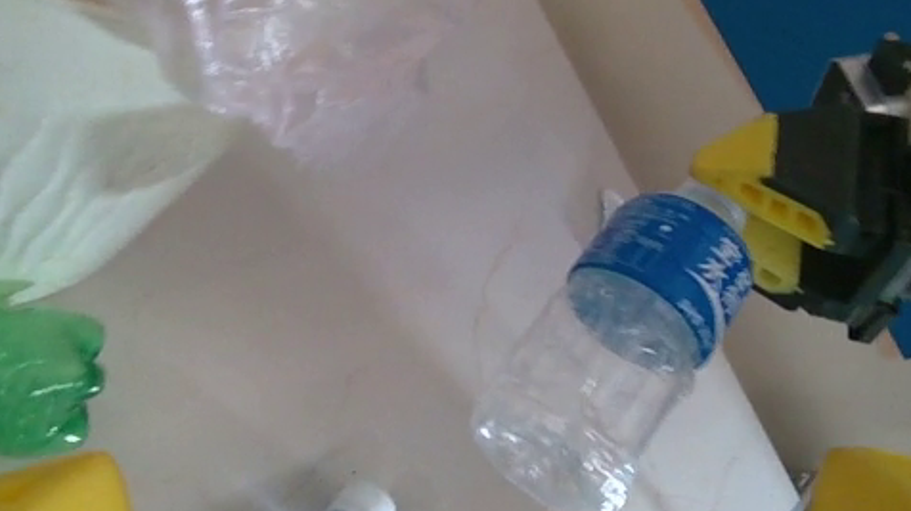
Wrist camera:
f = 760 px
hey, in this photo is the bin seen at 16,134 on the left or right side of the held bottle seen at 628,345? Left
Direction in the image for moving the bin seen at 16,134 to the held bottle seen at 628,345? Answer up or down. Down
